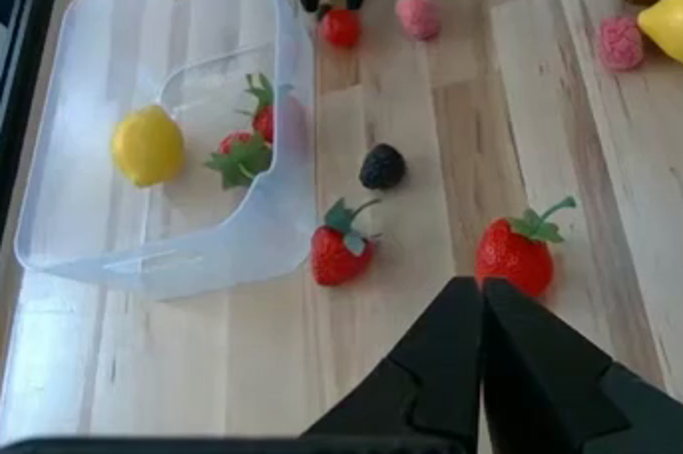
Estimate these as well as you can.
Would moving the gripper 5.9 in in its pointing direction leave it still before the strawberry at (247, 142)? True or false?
True.
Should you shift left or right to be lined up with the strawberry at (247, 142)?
Left.
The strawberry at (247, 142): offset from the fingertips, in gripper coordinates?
4.9 in left; 1.9 in down; 11.5 in forward.
